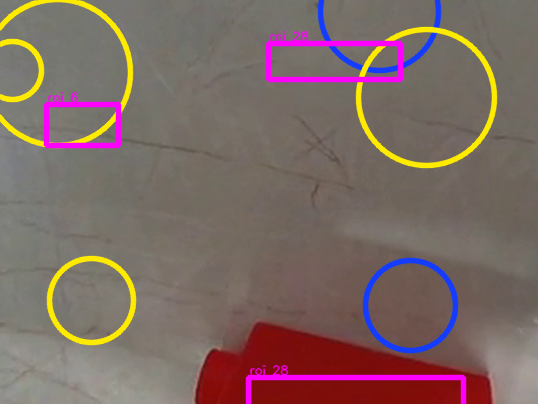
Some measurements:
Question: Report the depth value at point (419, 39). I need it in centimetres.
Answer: About 9.4 cm

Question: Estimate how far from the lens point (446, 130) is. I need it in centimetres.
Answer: About 9.7 cm

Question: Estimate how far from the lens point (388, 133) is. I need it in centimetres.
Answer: About 9.9 cm

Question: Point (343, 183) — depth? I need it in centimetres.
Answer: About 10.3 cm

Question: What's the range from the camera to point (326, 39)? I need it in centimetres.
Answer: About 9.7 cm

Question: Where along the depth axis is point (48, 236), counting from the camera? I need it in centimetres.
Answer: About 11.7 cm

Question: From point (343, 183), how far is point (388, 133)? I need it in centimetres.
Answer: About 1.0 cm

